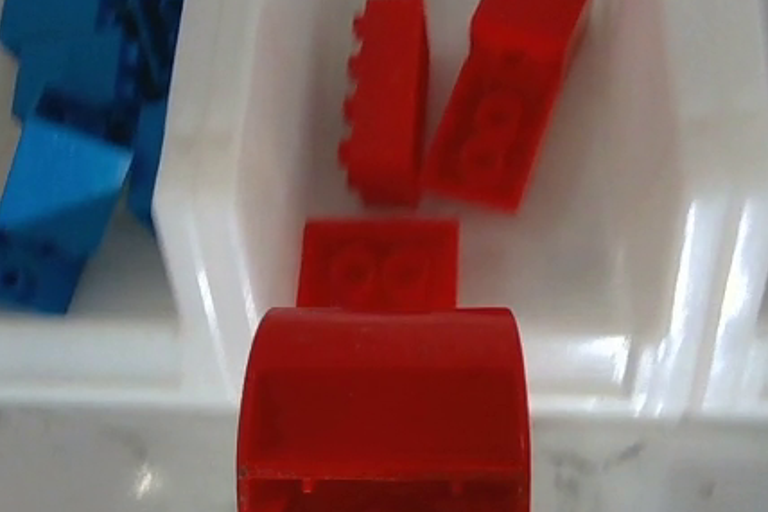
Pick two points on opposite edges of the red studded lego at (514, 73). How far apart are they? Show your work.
Actual span ≈ 3.1 cm
Endpoints: (466, 58), (558, 88)
Span in pixels = √((558 − 466)² + (88 − 58)²) = 97 px
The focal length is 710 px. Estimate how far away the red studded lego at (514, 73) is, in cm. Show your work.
Depth = focal length × actual span / span in pixels = 710 × 3.1 / 97 = 22.7 cm
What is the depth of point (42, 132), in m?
0.21
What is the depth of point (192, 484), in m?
0.23
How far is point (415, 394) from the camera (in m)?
0.08
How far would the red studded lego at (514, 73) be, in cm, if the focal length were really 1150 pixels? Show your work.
Depth = focal length × actual span / span in pixels = 1150 × 3.1 / 97 = 36.8 cm
